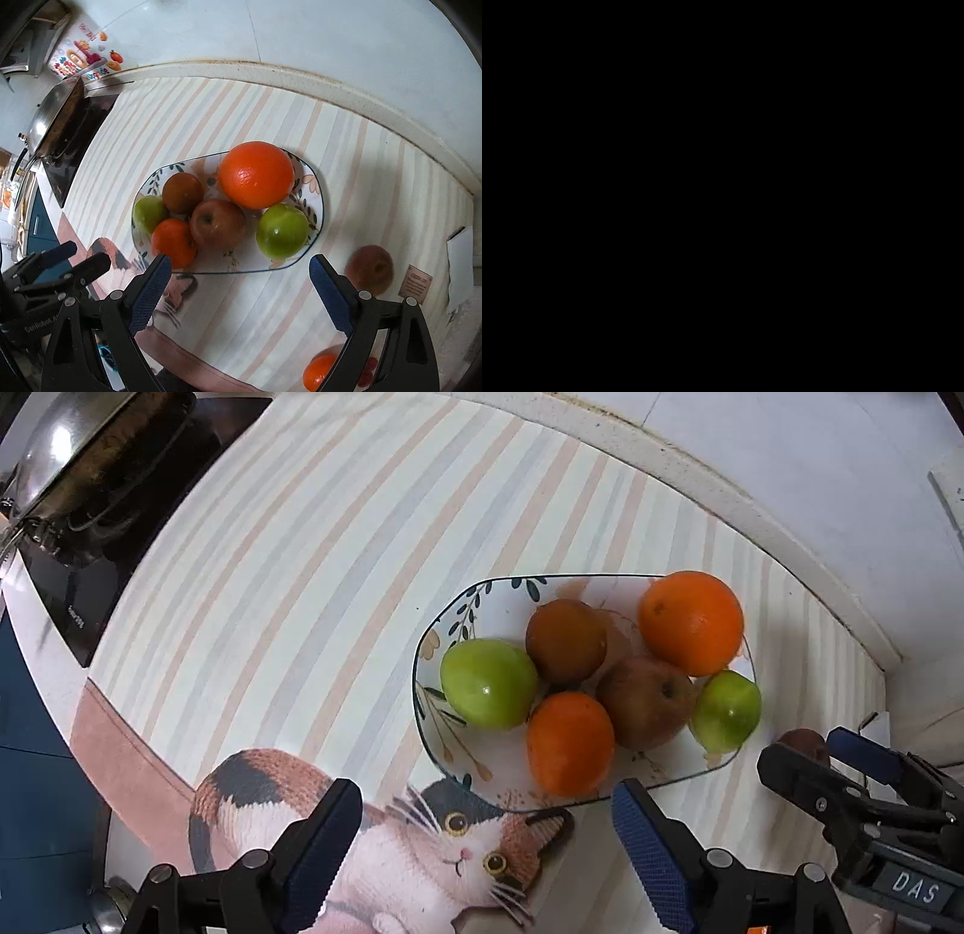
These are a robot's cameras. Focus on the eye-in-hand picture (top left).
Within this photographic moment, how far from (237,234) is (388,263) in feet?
0.578

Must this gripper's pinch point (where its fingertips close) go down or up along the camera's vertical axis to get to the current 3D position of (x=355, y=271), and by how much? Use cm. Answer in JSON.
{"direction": "down", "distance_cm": 3.7}

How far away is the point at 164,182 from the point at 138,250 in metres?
0.113

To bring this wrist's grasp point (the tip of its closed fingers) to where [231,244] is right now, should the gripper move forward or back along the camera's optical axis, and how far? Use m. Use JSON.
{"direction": "forward", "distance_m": 0.074}

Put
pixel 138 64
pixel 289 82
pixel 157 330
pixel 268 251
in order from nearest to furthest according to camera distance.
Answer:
pixel 268 251 < pixel 157 330 < pixel 289 82 < pixel 138 64

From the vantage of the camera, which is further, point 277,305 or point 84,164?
point 84,164

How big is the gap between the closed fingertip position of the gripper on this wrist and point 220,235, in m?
0.065

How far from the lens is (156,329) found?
0.786 ft

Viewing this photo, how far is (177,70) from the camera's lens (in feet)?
1.111

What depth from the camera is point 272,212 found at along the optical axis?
187 mm

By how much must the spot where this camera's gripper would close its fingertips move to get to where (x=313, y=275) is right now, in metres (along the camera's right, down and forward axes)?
(0.047, 0.010, -0.021)

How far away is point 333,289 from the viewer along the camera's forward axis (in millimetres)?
80

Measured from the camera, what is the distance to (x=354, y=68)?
18.0 centimetres

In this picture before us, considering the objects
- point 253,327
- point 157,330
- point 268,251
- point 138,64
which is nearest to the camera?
point 268,251

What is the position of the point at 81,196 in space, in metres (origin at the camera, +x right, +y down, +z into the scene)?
(-0.410, -0.022, 0.356)

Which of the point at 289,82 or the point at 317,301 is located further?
the point at 289,82

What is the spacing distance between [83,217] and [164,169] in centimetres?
28.9

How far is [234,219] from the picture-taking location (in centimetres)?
19.5

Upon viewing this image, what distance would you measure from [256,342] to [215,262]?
131 millimetres

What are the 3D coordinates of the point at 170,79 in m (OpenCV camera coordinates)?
(-0.177, -0.320, 0.373)

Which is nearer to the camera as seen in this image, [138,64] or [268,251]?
[268,251]

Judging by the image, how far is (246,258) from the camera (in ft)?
0.736

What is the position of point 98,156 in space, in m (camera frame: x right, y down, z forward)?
(-0.365, -0.124, 0.370)

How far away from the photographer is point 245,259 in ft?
0.731

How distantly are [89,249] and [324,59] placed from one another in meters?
0.575

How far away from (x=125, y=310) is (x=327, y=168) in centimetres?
27.0

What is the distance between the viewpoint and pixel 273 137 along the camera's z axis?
0.271 m
